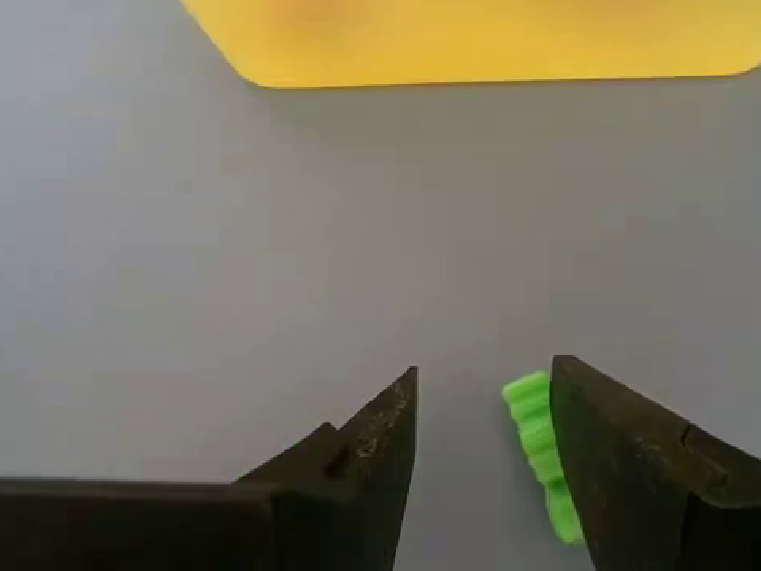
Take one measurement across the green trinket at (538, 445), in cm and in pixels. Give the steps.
Real span ≈ 3.6 cm
Edge pixels: (524, 377), (558, 538)
Span in pixels = sqrt((558 - 524)^2 + (538 - 377)^2) = 165 px
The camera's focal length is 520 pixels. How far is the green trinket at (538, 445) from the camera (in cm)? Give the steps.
Depth = focal length * real span / span in pixels = 520 * 3.6 / 165 = 11.3 cm
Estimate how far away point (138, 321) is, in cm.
13.7
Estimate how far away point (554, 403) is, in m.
0.10
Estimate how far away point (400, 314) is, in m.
0.13
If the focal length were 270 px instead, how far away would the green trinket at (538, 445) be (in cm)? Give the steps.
Depth = focal length * real span / span in pixels = 270 * 3.6 / 165 = 5.9 cm
